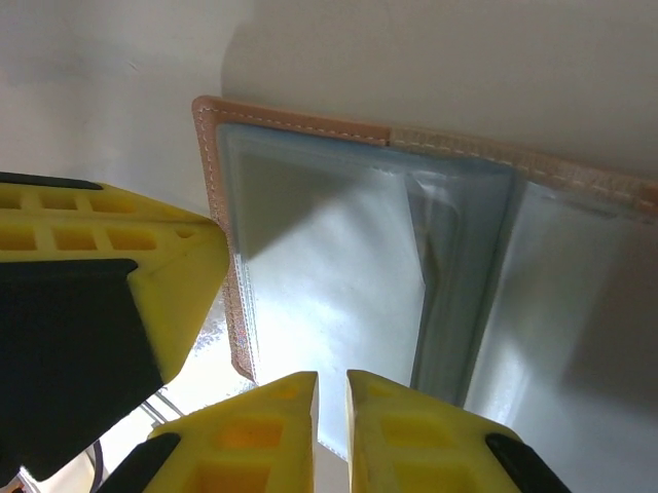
Camera distance of the point at (410,108)? Round it. Answer: about 8 centimetres
Give the depth of the point at (43,128) relative to the camera. Round it. Answer: about 19 centimetres
The point at (475,52) or the point at (187,348), farther from camera? Answer: the point at (187,348)
the camera and the point at (223,167) less than 5.3 centimetres apart? Reply YES or NO. Answer: NO
Compute the norm of the vector from the point at (187,348) to the point at (223,167). Round it. Answer: about 5 centimetres
From where this photo was taken, how far away is the point at (116,203)? Round it. Answer: about 11 centimetres
Quick one: depth of the point at (260,169)? Round it. Answer: about 10 centimetres
